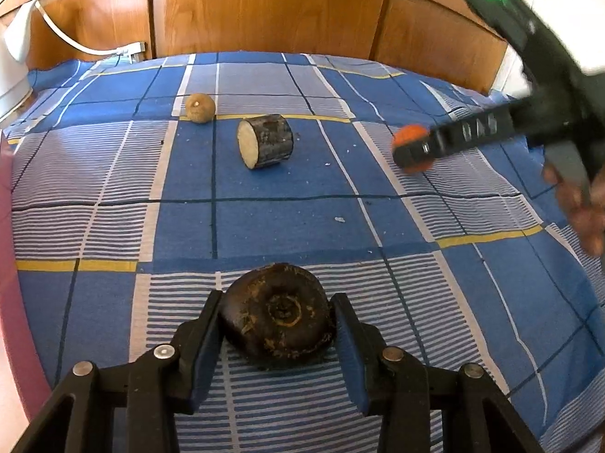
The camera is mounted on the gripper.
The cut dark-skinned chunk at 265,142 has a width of 3.9 cm.
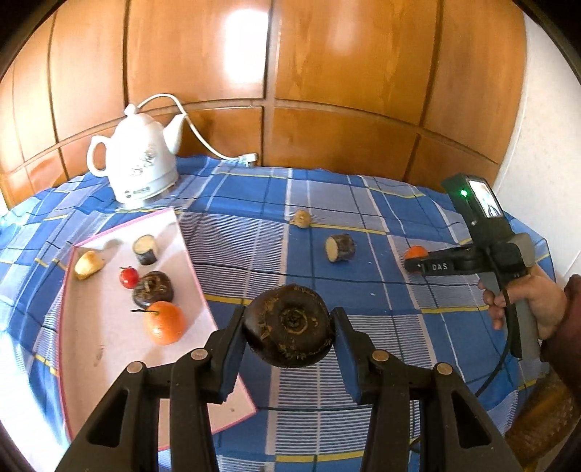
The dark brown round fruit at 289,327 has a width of 4.0 cm.
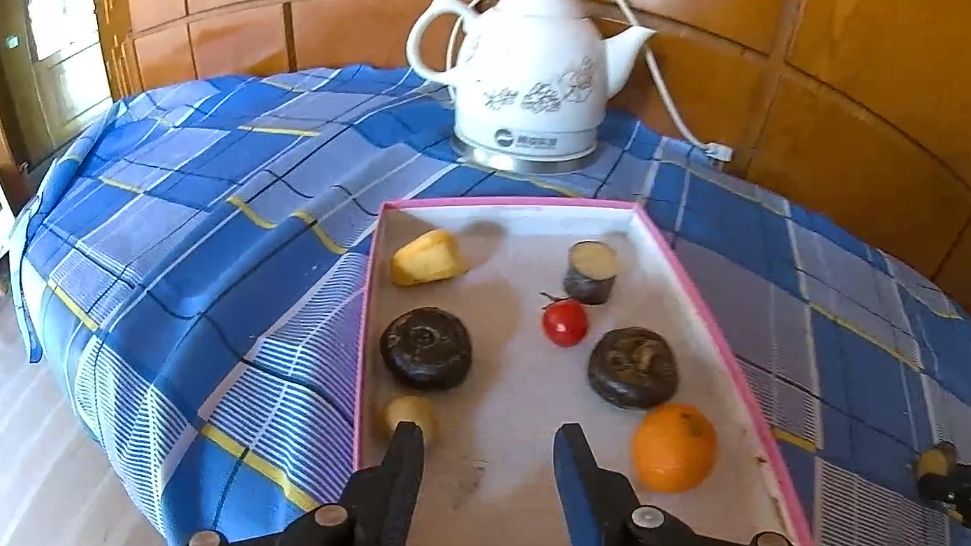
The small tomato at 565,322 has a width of 2.6 cm.
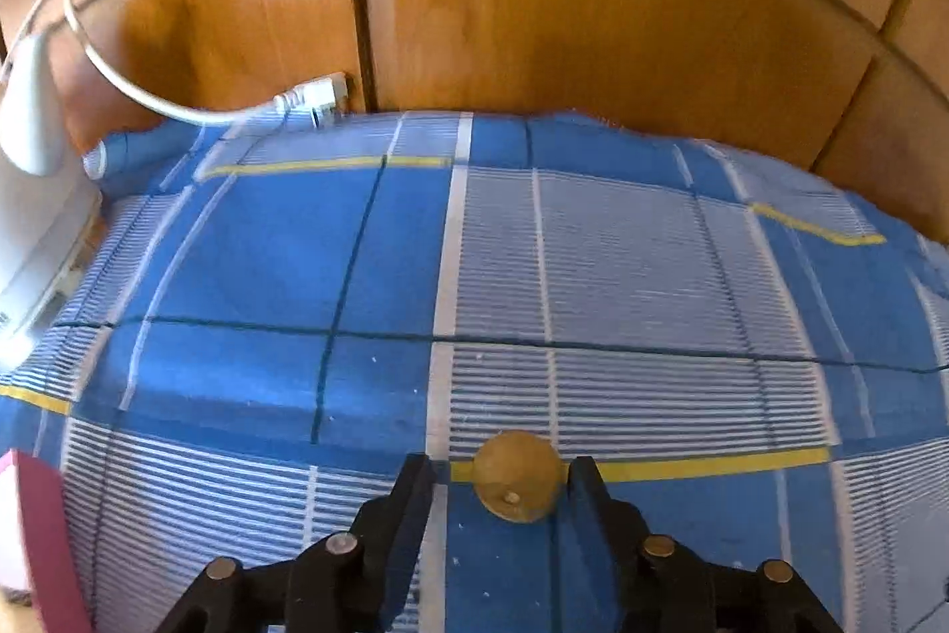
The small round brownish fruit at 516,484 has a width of 2.6 cm.
